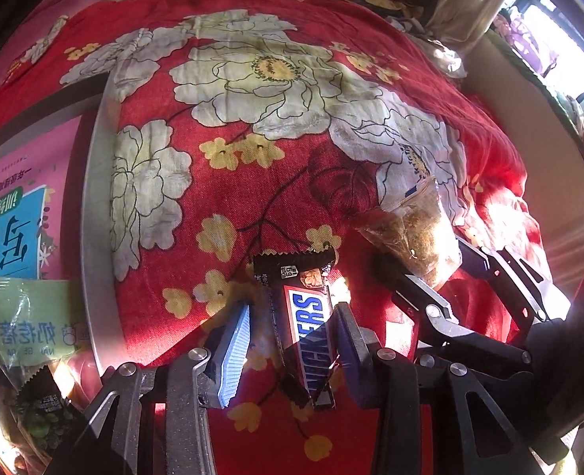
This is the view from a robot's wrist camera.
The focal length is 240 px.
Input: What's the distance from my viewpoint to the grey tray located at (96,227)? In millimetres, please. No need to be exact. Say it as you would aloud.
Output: ninety-three millimetres
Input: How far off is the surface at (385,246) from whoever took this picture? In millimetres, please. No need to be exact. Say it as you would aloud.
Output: one hundred twenty-six millimetres
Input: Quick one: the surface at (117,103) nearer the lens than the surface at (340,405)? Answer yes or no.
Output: no
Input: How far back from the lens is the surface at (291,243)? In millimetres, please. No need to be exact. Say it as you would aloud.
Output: one hundred twenty-two millimetres
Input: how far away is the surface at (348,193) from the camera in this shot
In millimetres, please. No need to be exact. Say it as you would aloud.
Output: one hundred thirty-five millimetres
